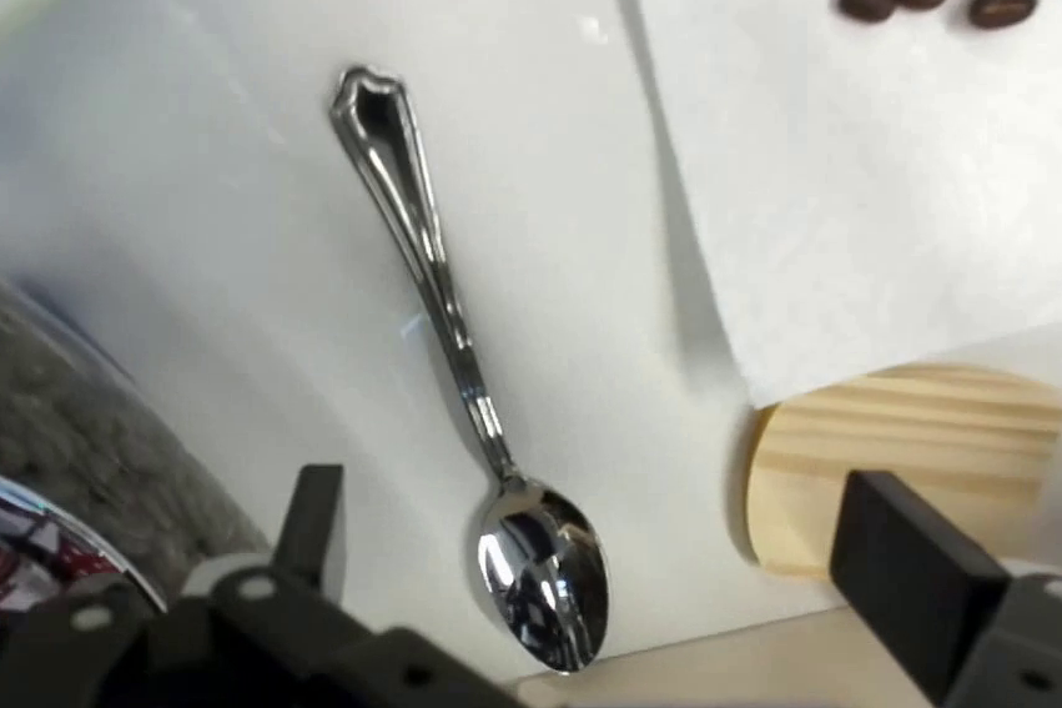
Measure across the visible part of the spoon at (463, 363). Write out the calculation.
Actual span ≈ 17.7 cm
Edge pixels: (349, 69), (582, 670)
Apparent span = √((582 - 349)² + (670 - 69)²) = 645 px
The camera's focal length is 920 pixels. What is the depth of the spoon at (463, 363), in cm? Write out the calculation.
Distance from the camera = focal length × actual span / apparent span = 920 × 17.7 / 645 = 25.2 cm
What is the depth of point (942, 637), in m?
0.128
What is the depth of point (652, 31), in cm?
20.0
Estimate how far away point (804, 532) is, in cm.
24.4
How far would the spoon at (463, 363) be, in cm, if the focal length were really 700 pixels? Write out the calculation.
Distance from the camera = focal length × actual span / apparent span = 700 × 17.7 / 645 = 19.2 cm
